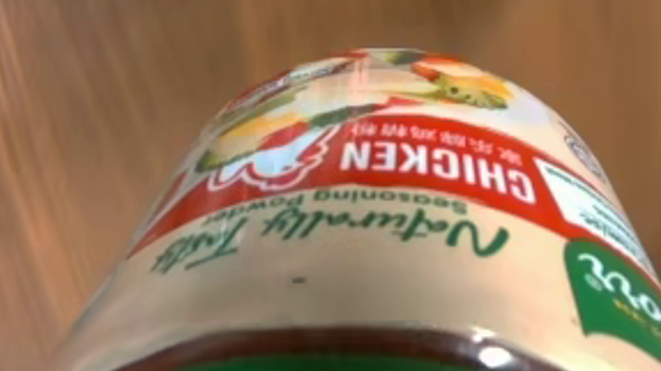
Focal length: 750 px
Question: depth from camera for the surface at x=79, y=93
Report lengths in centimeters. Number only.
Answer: 42.7

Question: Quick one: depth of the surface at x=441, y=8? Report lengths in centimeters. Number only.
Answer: 50.8

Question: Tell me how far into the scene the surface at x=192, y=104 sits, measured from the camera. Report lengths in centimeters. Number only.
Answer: 45.4

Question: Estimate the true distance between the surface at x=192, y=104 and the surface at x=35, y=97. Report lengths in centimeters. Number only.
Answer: 8.7

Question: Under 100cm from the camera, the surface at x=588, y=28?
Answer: yep

